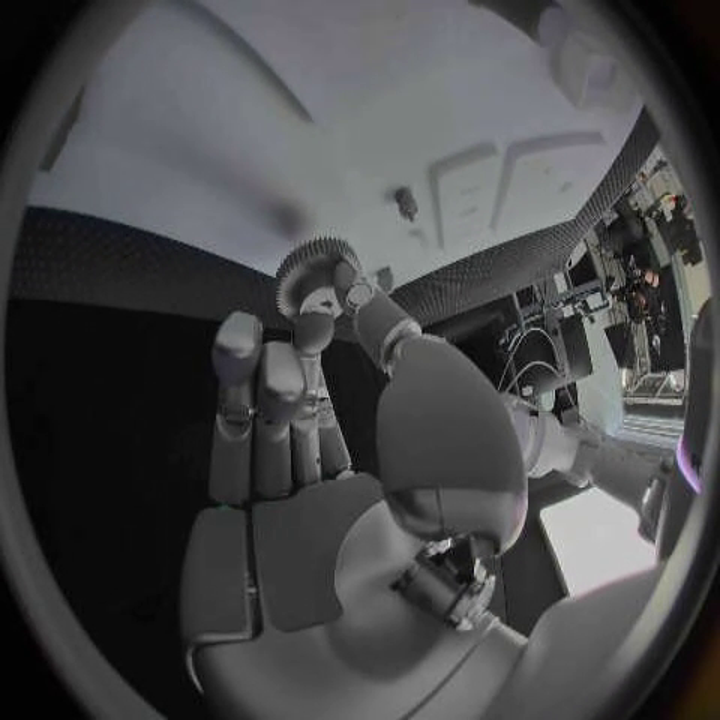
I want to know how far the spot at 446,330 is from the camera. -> ~1301 mm.
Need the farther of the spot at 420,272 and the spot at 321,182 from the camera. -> The spot at 420,272.
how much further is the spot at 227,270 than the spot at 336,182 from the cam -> ~49 mm.
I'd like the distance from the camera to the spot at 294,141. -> ~79 mm.
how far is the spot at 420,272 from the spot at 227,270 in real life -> ~242 mm.
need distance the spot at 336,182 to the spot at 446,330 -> ~1356 mm.
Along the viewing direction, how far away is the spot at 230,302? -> ~212 mm.
